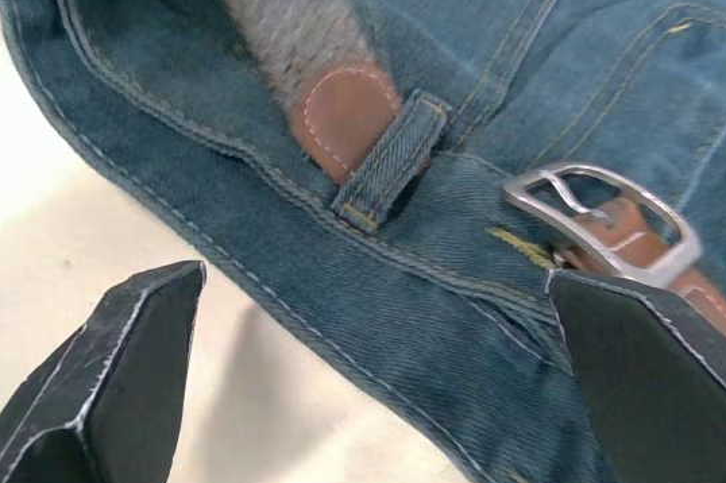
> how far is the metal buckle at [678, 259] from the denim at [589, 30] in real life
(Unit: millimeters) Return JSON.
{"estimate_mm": 93}
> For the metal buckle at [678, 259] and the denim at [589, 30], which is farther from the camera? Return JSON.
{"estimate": "denim"}
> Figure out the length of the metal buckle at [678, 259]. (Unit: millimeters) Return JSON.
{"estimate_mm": 38}
